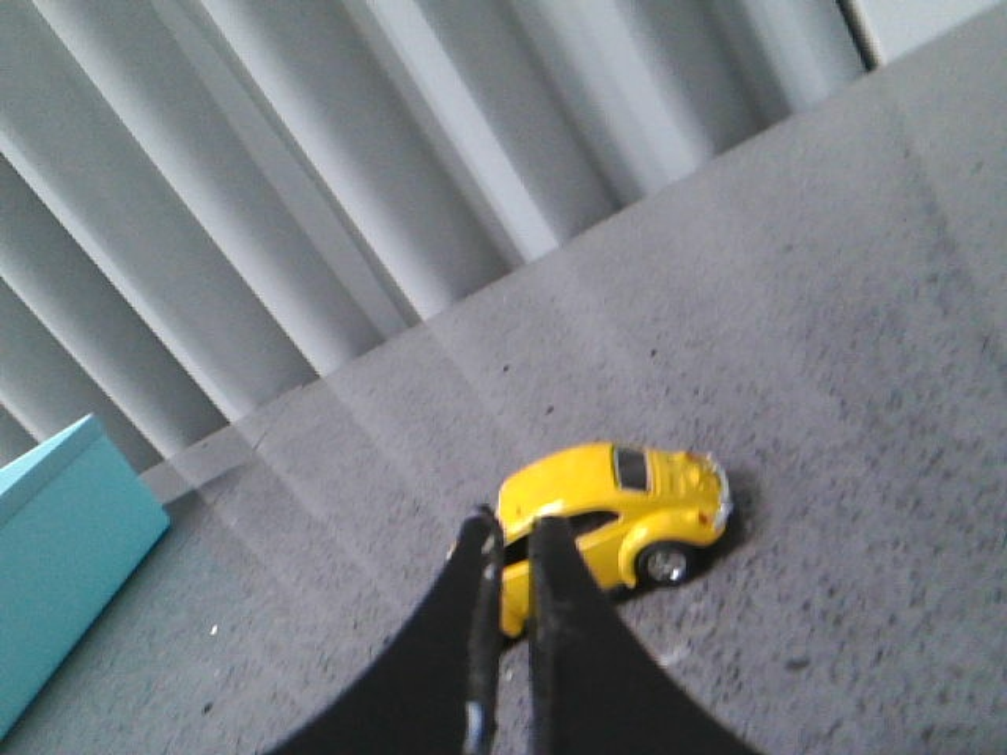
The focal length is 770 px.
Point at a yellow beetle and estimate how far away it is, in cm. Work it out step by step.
Location: (641, 507)
Endpoints: (579, 445), (624, 584)
Size in the image = sqrt((624 - 579)**2 + (584 - 445)**2) = 146 px
True size ~ 4.6 cm
Distance = focal length * true size / size in the image = 770 * 4.6 / 146 = 24.3 cm
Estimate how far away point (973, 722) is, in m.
0.155
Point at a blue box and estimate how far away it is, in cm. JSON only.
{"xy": [82, 519], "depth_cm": 52.0}
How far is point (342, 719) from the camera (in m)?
0.066
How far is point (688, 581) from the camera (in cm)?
23.7
